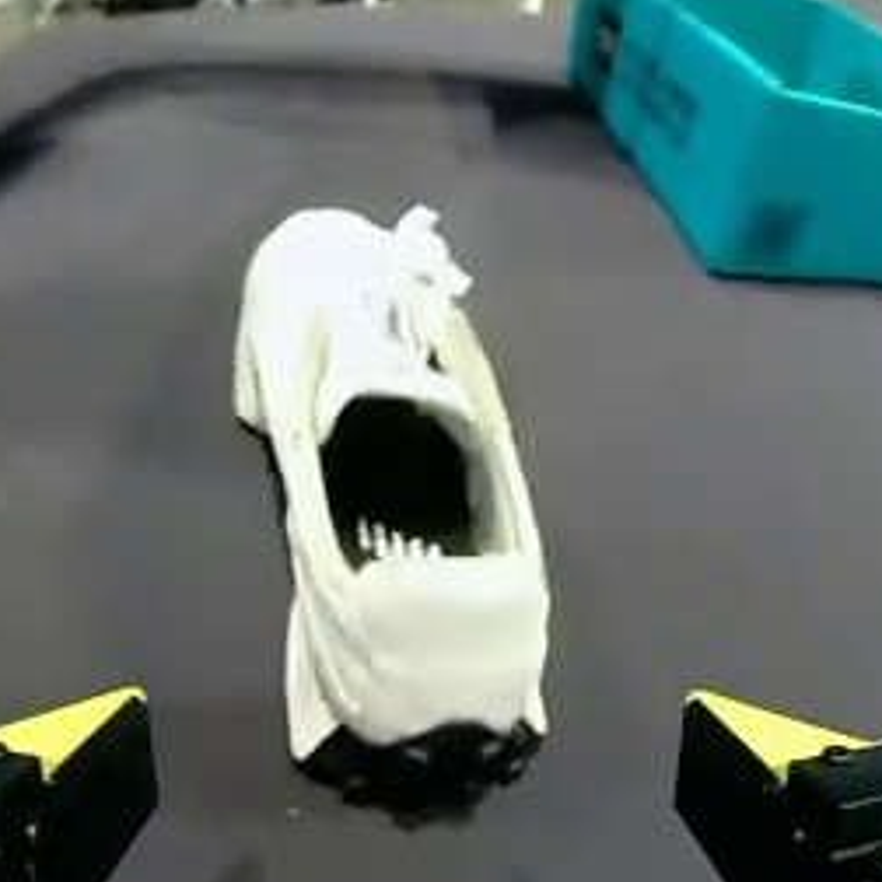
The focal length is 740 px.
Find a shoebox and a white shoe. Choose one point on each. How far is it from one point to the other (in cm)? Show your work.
Shoebox: at (810, 152), depth ≈ 38.7 cm
White shoe: at (421, 589), depth ≈ 17.3 cm
Gap in the image plane ≈ 32.2 cm
Depth gap = 38.7 − 17.3 = 21.4 cm
Total distance = √(gap in the image plane² + depth gap²) = √(32.2² + 21.4²) = 38.7 cm
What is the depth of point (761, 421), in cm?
37.6
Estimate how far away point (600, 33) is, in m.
0.586
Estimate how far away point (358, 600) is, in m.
0.180
